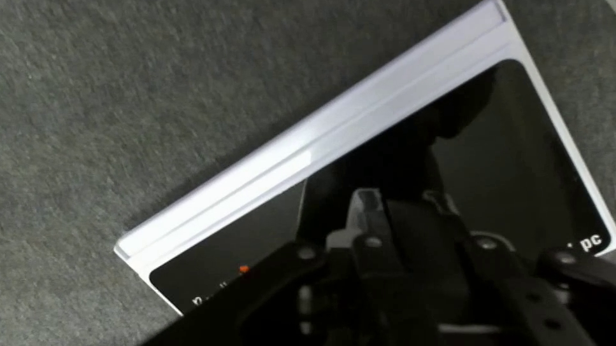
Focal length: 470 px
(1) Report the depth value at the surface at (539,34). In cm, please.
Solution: The depth is 18.4cm.
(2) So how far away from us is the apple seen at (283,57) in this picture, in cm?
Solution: I can't see the apple here.
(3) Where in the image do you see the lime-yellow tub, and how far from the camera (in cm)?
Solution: I'd need a view that shows the lime-yellow tub, and this one doesn't.
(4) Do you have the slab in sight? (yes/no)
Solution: yes
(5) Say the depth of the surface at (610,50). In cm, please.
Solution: That's 18.5cm.
